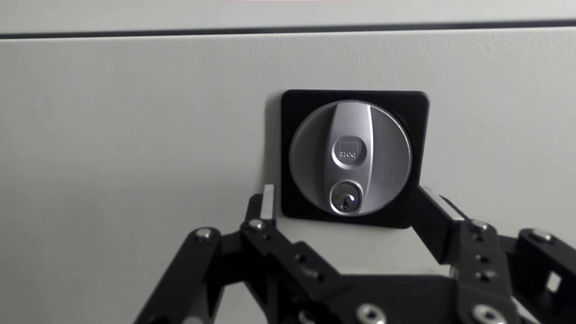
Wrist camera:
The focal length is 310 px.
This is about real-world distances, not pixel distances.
(1) Distance from pixel [137, 116] to pixel [575, 38]? Tell me briefly.
Solution: About 11.1 inches apart.
(2) If you measured from the camera, would pixel [119, 188] or pixel [511, 47] be closer? Tell me briefly.
Solution: That would be pixel [511, 47].
(3) Tell me how much more distant pixel [79, 216] is than pixel [137, 116]. Tell me briefly.
Solution: 1.4 inches.
(4) How far is pixel [347, 227] from where the picture was taken? Tell me briefly.
Solution: About 8.7 inches.
(5) What distance is pixel [575, 38] from the camera at? Tell me briefly.
Solution: About 6.7 inches.
